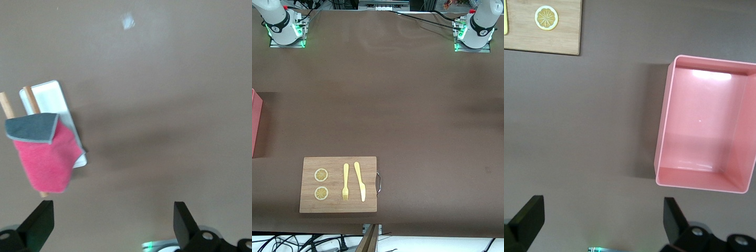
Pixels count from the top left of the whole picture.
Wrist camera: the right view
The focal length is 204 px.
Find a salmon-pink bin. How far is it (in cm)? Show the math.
Position in the image: (663, 131)
Endpoints: (705, 189), (724, 60)
Size in the image = √((724 - 705)² + (189 - 60)²) = 130 px
True size ≈ 32.4 cm
Distance = focal length × true size / size in the image = 204 × 32.4 / 130 = 50.8 cm
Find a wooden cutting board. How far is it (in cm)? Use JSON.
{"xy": [518, 42], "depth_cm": 53.1}
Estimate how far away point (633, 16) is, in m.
0.53
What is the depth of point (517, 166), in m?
0.62
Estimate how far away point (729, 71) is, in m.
0.55
